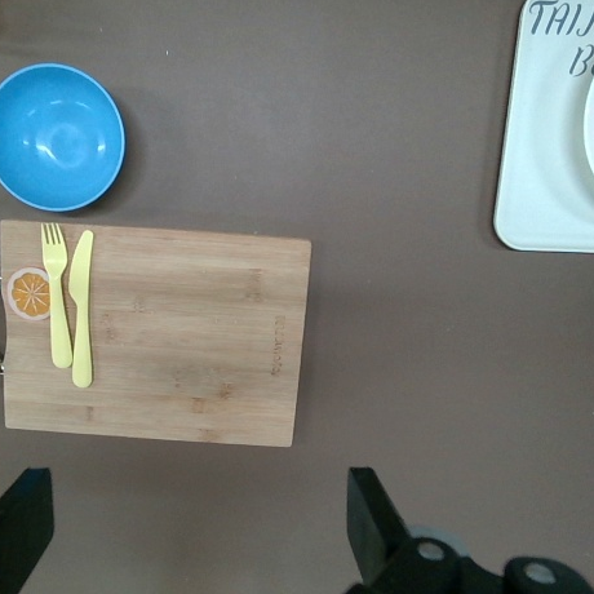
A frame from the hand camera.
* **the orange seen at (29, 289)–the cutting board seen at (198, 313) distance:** 18.2 cm.
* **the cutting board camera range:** 54.1 cm.
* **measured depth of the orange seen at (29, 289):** 53.4 cm.
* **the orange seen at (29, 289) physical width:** 4.4 cm.
